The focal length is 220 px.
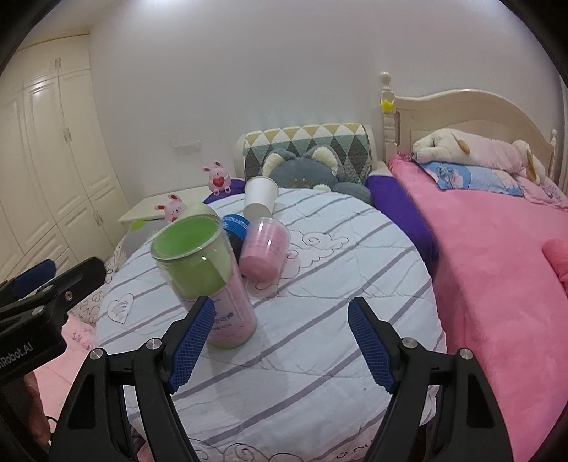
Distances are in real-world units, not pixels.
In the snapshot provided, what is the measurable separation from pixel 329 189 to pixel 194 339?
0.895 meters

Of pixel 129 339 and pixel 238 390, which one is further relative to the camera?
pixel 129 339

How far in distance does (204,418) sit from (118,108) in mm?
2058

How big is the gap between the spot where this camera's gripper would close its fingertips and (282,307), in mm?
127

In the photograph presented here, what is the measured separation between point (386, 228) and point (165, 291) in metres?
0.371

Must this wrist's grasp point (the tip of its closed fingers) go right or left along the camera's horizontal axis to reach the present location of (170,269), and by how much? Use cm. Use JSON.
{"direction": "left", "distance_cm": 8.5}

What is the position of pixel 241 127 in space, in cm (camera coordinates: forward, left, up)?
(117.6, 23.5, 70.2)

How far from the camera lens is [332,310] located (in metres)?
0.234

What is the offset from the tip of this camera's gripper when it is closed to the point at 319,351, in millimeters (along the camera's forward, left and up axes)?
(66, -38, -70)

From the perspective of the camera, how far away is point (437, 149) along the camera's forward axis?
77.6 cm

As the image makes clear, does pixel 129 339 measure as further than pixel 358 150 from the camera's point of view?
No

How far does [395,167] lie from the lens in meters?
0.975

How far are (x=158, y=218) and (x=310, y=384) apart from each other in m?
1.368

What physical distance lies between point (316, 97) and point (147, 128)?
1230 mm

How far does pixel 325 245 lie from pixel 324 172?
67.6 cm

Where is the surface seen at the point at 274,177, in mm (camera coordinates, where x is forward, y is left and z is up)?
(976, 26, 301)

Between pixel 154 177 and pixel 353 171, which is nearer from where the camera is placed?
pixel 353 171

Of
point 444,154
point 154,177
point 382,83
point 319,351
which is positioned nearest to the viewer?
point 319,351

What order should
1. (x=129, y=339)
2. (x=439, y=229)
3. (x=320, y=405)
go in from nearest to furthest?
(x=320, y=405)
(x=129, y=339)
(x=439, y=229)

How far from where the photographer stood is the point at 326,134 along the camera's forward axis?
991 millimetres

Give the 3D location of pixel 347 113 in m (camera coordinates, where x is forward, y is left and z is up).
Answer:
(1.000, -0.367, 0.709)

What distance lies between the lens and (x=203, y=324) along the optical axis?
98mm

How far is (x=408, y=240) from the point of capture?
1.024 feet

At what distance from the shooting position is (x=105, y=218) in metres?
1.511

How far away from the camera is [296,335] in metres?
0.216

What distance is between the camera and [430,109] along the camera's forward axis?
2.658 ft

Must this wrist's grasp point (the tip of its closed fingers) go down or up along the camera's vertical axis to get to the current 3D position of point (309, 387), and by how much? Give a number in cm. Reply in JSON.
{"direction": "down", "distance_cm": 9.3}
